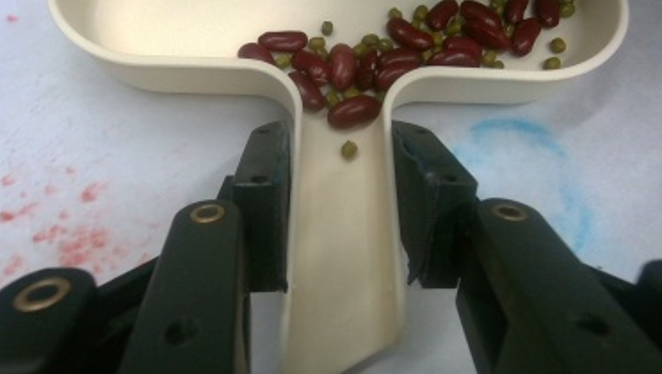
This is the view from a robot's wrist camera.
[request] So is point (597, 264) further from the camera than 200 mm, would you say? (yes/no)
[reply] No.
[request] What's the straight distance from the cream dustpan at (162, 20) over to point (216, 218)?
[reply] About 94 mm.
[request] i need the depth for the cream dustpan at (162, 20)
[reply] About 130 mm.
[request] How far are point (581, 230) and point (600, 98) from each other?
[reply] About 47 mm.
